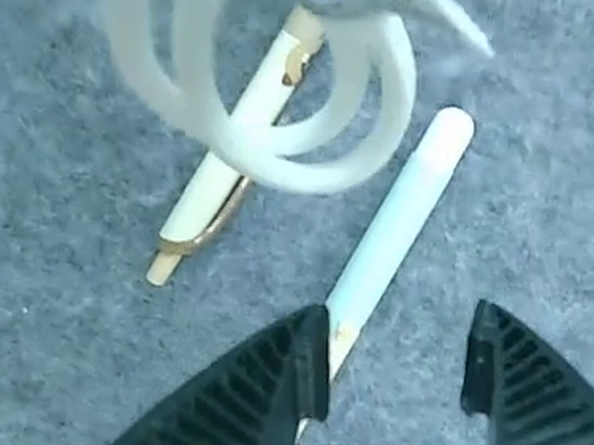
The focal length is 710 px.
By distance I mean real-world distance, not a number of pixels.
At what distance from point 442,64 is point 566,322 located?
0.252 ft

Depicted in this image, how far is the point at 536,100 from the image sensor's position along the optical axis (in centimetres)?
17.9

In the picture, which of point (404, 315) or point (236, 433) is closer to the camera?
point (236, 433)

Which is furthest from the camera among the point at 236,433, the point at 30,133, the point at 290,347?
the point at 30,133

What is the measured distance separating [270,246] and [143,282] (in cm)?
3.8

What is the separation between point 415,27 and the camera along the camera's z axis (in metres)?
0.182

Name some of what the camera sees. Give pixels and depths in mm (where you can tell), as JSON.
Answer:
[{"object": "white looped cord", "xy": [254, 67]}, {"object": "white pen", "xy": [395, 209], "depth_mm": 183}]

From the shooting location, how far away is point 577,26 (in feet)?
0.574

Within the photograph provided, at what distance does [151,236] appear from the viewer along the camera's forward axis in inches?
8.11

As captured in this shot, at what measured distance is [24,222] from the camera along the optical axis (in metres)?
0.213

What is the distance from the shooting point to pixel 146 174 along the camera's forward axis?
0.203m

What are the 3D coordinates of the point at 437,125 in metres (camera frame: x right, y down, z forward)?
(0.036, -0.025, 0.179)

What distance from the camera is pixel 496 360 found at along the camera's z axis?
0.355 ft

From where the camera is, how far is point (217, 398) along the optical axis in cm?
10.5

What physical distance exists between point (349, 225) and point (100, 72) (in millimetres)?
80

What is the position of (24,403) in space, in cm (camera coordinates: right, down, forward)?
(-7.8, 5.2, 22.2)

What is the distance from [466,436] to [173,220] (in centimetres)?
10.0

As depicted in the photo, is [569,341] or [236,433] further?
[569,341]
